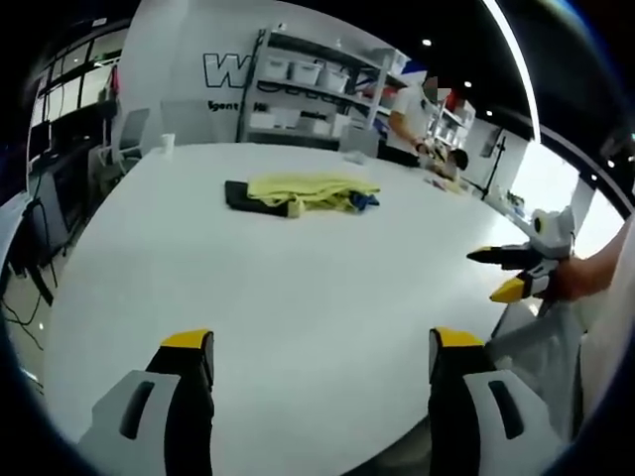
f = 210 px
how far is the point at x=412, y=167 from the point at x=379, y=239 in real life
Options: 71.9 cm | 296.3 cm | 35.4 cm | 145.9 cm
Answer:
145.9 cm
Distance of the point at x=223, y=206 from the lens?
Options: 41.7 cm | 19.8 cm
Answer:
41.7 cm
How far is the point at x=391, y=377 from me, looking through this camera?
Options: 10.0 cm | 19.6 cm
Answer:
19.6 cm
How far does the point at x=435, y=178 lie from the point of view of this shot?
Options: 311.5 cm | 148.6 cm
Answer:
148.6 cm
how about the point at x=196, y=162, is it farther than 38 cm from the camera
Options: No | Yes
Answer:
Yes
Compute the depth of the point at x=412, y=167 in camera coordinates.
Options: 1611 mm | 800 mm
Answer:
1611 mm
